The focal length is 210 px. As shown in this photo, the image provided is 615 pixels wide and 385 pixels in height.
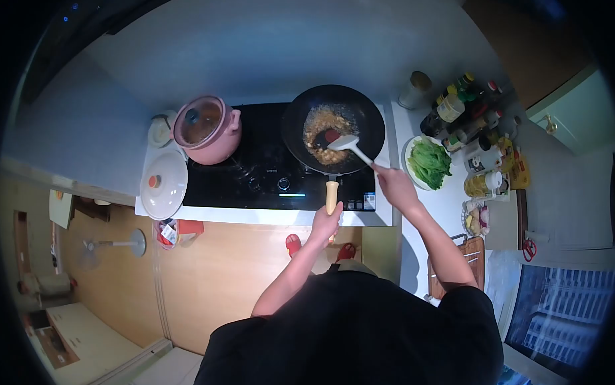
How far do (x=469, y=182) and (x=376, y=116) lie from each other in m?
0.46

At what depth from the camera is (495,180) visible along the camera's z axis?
0.47 m

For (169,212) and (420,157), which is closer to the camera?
(420,157)

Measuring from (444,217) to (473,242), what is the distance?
17.5cm

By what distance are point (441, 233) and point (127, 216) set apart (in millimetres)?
2196

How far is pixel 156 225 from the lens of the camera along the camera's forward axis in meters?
1.13

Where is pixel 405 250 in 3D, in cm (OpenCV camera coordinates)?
(32.9, 19.1, 61.7)

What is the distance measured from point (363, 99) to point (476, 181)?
1.738 feet

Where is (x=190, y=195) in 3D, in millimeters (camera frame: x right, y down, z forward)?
(-470, 8, 729)

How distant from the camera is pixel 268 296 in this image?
42.6 cm

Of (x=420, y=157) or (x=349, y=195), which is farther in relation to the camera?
(x=349, y=195)

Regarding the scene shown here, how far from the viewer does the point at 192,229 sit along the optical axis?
130.3 cm

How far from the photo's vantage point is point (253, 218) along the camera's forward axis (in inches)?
28.26

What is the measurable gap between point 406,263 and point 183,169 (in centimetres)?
93.5

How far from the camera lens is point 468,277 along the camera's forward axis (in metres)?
0.30

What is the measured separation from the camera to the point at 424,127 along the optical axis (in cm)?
66.2

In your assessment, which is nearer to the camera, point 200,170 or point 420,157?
point 420,157

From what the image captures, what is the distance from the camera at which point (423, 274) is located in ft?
1.95

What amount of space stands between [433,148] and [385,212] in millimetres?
296

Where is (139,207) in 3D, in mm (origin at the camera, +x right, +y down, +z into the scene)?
(-778, 62, 719)

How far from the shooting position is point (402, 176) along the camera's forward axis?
42.4cm
